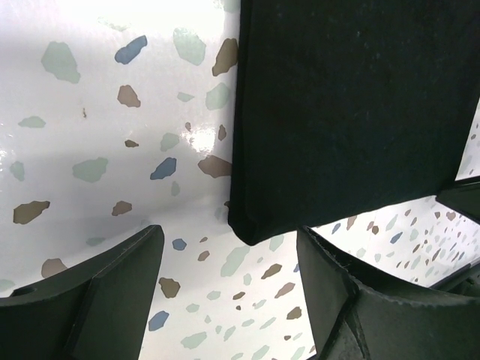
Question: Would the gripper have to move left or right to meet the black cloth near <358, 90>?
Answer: right

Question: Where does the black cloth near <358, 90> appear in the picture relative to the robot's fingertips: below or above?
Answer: above

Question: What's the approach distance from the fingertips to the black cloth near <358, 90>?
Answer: 8.9 cm

